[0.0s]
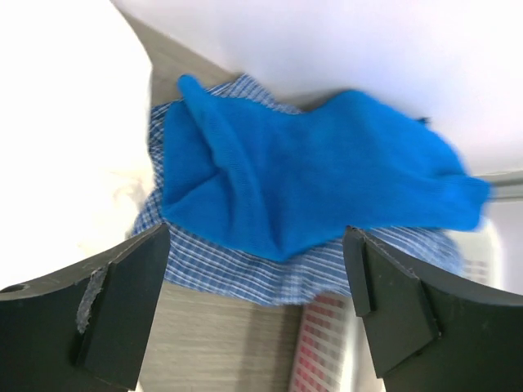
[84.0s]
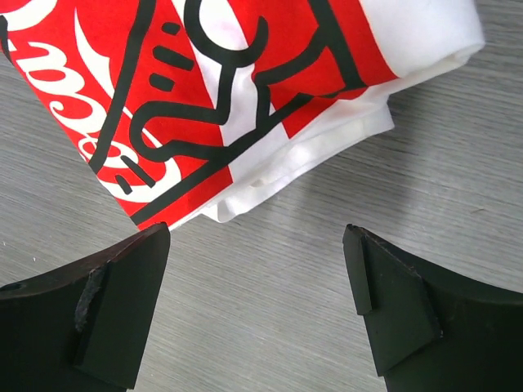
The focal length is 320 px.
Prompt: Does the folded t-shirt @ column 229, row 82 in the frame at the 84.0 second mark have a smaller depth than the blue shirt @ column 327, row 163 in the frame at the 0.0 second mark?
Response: yes

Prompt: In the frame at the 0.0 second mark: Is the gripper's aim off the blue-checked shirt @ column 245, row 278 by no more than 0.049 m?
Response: no

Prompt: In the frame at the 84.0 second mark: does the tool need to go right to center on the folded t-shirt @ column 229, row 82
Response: no

